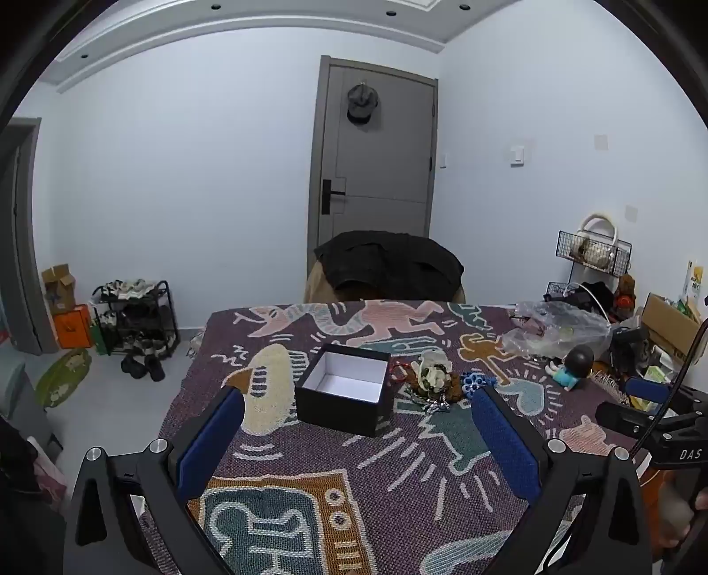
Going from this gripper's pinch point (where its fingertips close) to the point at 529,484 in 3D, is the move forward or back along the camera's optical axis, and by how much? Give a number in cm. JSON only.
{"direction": "back", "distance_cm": 7.3}

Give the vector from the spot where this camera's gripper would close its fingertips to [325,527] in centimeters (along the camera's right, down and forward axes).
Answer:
(-3.0, 17.4, 6.5)

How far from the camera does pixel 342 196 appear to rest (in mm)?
1700

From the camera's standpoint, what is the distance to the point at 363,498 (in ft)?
0.761

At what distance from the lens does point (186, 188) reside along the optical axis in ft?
4.594

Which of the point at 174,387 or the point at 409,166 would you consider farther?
the point at 409,166

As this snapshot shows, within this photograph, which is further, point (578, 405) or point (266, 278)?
point (266, 278)

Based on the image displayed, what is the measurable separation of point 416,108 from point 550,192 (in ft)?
4.030

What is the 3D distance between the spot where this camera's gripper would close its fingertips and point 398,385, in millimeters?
310

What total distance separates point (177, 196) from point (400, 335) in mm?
1707

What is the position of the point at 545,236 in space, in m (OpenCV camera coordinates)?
(0.816, -0.305, 0.941)

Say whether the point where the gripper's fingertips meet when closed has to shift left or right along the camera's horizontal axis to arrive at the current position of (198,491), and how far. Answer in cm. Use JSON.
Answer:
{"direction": "left", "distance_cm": 5.1}

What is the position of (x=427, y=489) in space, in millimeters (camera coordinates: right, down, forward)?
(77, 198, 241)

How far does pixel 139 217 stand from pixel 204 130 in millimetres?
735

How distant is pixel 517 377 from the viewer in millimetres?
436

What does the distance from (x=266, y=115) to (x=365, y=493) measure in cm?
191.1

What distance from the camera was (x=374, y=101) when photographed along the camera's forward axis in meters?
1.383

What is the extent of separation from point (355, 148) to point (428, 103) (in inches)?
27.70

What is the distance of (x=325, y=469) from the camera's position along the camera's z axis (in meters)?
0.265

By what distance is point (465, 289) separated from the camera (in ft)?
5.129

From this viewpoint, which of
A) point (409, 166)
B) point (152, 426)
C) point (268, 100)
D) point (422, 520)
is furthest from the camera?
point (409, 166)

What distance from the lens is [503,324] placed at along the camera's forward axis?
650mm

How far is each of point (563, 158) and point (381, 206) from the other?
4.112 feet

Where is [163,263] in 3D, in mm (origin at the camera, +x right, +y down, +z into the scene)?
(-1340, -304, 1531)

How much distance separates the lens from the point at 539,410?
347 mm

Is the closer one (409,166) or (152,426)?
(152,426)

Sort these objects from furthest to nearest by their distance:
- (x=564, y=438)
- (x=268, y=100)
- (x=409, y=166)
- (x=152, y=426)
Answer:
(x=409, y=166) > (x=268, y=100) > (x=152, y=426) > (x=564, y=438)
